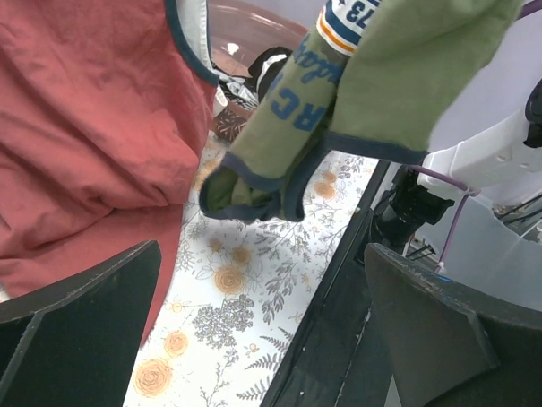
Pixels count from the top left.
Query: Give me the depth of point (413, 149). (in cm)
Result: 29.3 cm.
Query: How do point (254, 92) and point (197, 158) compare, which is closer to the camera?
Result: Point (197, 158).
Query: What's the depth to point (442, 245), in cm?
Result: 64.3 cm.
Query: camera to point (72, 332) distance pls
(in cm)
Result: 8.2 cm.
